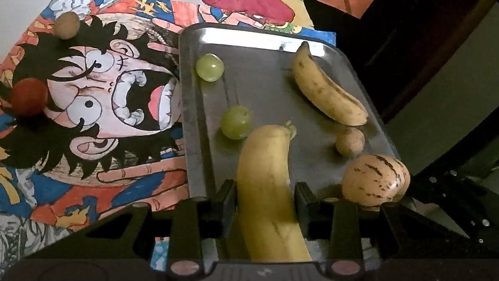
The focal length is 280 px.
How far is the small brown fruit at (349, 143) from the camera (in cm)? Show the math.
Physical size ~ 2.8 cm
Edges: (345, 156), (355, 127)
Apparent size = sqrt((355 - 345)**2 + (156 - 127)**2) = 31 px
Depth = focal length * physical size / apparent size = 280 * 2.8 / 31 = 25.3 cm
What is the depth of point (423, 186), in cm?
20.1
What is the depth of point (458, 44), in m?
0.62
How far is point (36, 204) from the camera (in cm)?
12.2
